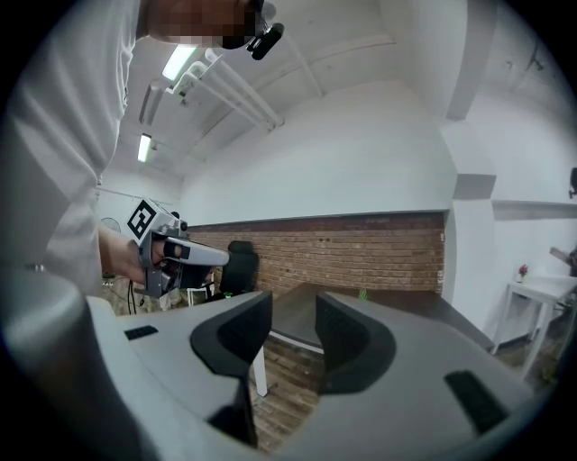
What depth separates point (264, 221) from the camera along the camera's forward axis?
5.441ft

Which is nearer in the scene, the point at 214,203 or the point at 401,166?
the point at 401,166

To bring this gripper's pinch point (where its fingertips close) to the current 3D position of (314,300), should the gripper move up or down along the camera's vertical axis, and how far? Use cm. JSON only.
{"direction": "down", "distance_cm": 48.0}

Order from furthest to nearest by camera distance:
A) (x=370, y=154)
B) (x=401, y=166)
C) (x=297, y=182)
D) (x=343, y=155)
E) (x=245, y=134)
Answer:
(x=245, y=134) → (x=297, y=182) → (x=343, y=155) → (x=370, y=154) → (x=401, y=166)

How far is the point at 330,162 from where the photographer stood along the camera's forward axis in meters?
1.242

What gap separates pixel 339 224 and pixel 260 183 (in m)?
1.123

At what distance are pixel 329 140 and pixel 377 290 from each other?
151.1cm

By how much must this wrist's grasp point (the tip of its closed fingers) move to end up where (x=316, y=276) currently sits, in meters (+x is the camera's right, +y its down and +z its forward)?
(0.262, 0.465, 1.206)

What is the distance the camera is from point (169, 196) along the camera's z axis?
3.356m

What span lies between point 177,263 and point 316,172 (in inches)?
52.94

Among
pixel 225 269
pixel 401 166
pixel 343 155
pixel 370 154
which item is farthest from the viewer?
pixel 225 269

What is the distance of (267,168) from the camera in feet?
5.531

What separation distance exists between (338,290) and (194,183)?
405.9 centimetres

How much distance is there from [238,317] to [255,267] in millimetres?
1745

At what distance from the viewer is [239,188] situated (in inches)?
76.68

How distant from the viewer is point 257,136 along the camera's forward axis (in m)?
1.928

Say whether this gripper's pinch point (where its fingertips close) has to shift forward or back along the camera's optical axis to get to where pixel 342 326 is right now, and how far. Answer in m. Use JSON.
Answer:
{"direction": "back", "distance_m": 0.033}

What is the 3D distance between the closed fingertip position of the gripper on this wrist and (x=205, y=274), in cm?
20.2

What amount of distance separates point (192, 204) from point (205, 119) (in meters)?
2.045

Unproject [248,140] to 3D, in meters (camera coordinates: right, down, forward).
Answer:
(-0.735, -1.443, 2.043)

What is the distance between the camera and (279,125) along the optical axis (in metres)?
1.696

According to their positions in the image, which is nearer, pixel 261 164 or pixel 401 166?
pixel 401 166

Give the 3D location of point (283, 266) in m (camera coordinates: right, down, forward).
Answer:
(-0.093, 0.479, 1.533)

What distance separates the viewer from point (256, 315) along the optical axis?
8.2cm

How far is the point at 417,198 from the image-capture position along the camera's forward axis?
2.700 ft

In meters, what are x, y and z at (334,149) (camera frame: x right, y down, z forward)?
(0.435, -0.771, 1.230)

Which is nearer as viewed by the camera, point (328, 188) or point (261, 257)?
point (328, 188)
